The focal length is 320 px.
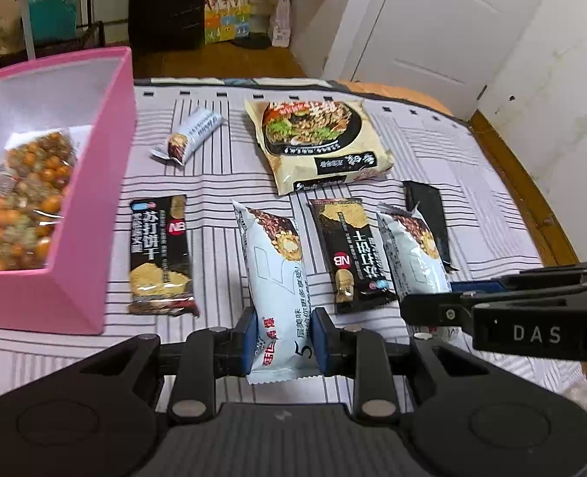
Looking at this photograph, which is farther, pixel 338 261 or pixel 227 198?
pixel 227 198

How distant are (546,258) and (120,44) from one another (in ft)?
7.619

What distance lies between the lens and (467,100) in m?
1.503

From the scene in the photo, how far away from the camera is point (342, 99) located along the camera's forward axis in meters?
0.486

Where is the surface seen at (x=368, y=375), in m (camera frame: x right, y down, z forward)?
(0.019, 0.035, 0.076)

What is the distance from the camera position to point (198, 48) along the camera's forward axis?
1.355m

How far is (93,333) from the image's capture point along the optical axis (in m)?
0.213

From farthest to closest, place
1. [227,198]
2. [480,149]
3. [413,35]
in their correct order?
[413,35], [480,149], [227,198]

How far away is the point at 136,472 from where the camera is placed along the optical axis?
0.127 feet

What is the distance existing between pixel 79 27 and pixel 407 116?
151.0 cm

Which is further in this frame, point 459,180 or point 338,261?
point 459,180

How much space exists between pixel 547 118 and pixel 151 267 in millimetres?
1739

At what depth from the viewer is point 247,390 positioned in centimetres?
22.5

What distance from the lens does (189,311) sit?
24.8cm

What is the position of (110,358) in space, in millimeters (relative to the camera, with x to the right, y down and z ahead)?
(-51, 34, 76)

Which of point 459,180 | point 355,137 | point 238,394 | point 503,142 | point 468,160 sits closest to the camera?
point 238,394

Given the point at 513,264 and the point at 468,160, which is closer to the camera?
the point at 513,264

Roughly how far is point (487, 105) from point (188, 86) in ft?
5.656

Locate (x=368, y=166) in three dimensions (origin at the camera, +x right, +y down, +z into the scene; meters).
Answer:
(0.085, -0.081, 0.353)

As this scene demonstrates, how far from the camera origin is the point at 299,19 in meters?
1.364

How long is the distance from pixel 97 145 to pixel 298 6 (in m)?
1.594

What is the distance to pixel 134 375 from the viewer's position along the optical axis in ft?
0.222

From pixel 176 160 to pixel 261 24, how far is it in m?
1.609
